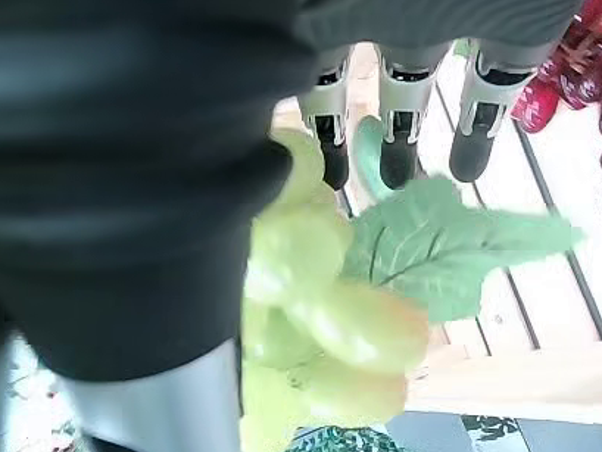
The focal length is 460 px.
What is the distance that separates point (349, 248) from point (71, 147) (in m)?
0.09

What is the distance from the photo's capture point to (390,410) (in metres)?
0.12

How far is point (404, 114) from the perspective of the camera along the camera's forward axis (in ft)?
0.52

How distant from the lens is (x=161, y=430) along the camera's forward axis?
0.07m

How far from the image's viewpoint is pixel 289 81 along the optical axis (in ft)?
0.21

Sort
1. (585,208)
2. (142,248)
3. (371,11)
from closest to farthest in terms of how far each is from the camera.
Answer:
(142,248)
(371,11)
(585,208)

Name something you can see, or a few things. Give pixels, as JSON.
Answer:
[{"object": "grapes", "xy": [314, 312]}]

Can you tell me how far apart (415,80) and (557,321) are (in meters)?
0.28

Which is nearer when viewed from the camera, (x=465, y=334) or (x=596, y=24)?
(x=596, y=24)

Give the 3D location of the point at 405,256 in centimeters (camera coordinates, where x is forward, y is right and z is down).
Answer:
(14.0, 3.2, 0.9)

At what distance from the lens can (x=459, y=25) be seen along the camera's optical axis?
9.3 centimetres

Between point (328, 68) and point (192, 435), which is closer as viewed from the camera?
point (192, 435)

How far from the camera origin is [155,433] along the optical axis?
0.07 metres

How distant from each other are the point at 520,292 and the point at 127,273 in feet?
1.23

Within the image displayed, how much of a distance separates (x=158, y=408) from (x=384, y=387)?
0.247ft

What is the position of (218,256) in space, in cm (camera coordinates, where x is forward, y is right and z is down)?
(6.1, -1.0, 0.4)

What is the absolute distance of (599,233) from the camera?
0.971 ft

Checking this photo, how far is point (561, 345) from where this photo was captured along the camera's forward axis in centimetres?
34.0
